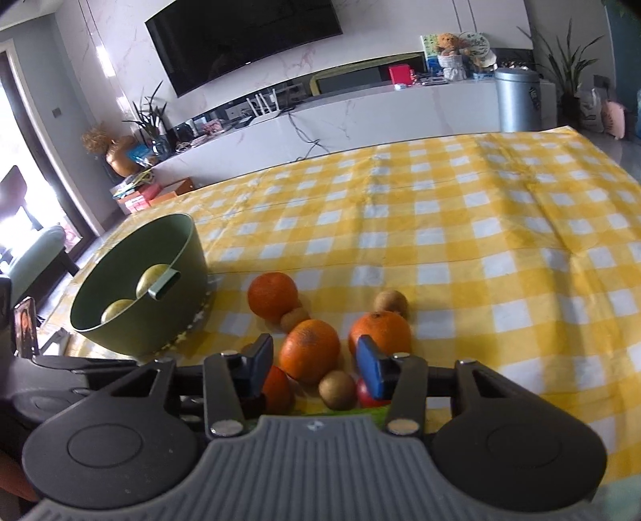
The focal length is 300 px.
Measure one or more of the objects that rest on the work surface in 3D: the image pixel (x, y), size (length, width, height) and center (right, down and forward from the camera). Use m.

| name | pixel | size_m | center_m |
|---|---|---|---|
| orange fruit | [311, 350] | [0.043, 0.029, 0.041] | [-0.003, 0.070, 0.203] |

